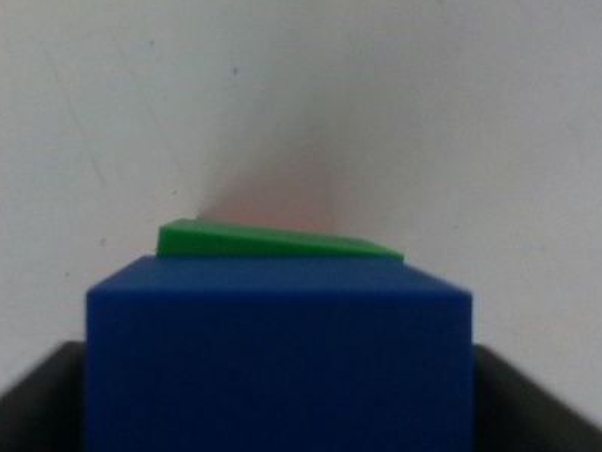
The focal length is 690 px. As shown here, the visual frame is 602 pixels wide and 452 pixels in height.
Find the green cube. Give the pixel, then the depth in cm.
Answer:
(274, 241), 21.5 cm

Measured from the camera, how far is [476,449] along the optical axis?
0.11 m

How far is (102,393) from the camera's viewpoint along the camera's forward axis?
10.0 centimetres

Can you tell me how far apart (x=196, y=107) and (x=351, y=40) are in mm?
58

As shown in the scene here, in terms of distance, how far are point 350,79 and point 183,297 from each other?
153mm

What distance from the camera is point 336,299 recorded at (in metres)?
0.11

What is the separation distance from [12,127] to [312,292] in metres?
0.15

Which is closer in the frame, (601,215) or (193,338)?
(193,338)

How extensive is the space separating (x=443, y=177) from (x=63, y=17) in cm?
14.0

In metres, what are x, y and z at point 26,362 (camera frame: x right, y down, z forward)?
(-0.091, 0.046, 0.220)

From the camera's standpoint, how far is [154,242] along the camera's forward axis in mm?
227

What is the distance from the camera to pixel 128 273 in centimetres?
16.2

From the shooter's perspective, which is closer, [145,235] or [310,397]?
[310,397]

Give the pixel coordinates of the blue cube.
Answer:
(277, 387)

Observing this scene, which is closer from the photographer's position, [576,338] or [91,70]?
[91,70]

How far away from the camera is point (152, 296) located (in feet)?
0.34

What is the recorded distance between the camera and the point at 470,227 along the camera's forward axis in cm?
24.4

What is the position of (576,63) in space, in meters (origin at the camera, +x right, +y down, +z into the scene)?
(0.094, -0.056, 0.252)

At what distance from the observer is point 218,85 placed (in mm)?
232
